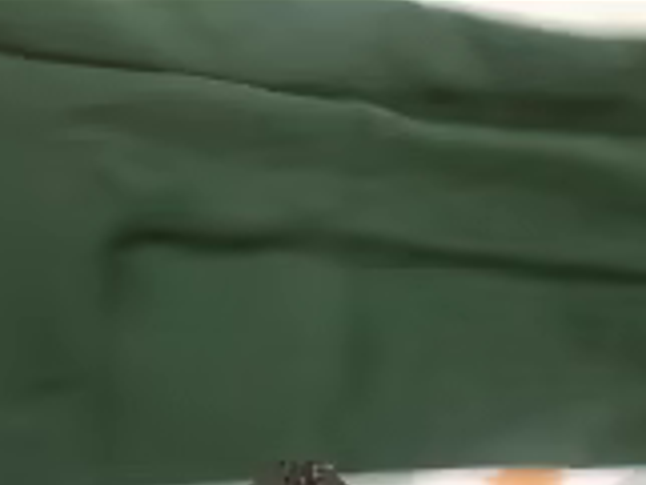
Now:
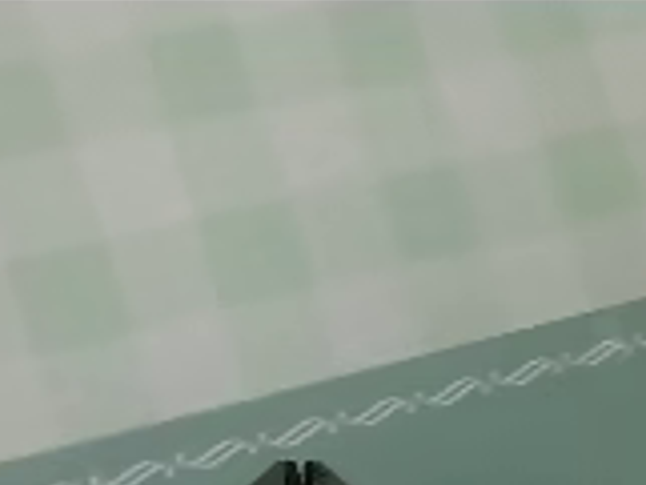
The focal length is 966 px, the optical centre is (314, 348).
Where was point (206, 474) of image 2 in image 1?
out of view
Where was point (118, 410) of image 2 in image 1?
out of view
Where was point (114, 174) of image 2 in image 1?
out of view
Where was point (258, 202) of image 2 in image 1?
out of view
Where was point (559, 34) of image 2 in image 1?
out of view
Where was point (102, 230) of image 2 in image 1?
out of view
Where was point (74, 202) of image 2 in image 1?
out of view
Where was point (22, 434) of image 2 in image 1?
out of view
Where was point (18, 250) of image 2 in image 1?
out of view
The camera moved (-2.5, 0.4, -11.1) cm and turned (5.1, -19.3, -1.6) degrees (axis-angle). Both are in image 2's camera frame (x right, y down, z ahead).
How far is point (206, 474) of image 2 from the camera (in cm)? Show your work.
Same point in image 1: out of view, so can't triangulate
Estimated depth ≈ 38.7 cm
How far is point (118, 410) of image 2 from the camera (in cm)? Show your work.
Same point in image 1: out of view, so can't triangulate
Estimated depth ≈ 38.1 cm
